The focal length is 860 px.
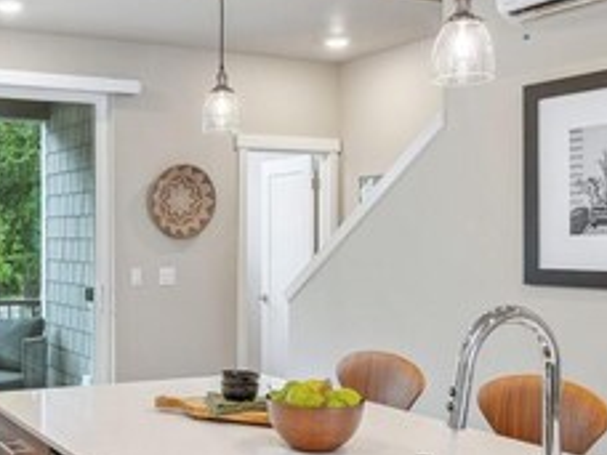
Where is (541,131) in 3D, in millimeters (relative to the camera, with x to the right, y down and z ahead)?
(876, -370, 3652)

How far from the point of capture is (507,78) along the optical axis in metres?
3.81

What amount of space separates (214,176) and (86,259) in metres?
1.07

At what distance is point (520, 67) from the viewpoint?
3.77 meters

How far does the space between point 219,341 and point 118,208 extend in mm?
1175

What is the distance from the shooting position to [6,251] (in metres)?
5.12

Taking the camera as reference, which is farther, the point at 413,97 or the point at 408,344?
the point at 413,97

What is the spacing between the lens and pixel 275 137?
20.4 ft

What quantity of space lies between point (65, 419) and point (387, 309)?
210cm

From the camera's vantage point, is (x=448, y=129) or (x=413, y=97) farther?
(x=413, y=97)

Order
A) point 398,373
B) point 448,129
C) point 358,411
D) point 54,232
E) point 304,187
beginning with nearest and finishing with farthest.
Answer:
1. point 358,411
2. point 398,373
3. point 448,129
4. point 54,232
5. point 304,187

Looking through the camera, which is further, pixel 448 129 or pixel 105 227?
pixel 105 227

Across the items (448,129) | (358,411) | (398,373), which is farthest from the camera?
(448,129)

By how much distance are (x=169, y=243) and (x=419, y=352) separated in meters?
2.17

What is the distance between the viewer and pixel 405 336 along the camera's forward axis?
4122mm

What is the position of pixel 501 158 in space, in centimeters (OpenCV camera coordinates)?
(77, -28, 383)

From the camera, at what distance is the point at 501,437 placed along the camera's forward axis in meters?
2.47

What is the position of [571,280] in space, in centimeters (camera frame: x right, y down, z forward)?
(95, 20, 353)

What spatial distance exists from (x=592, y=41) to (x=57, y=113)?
3156 mm

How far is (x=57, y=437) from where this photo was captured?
7.14ft

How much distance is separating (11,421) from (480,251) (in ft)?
7.13

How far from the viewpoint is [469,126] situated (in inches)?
155

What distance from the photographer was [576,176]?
11.6 ft
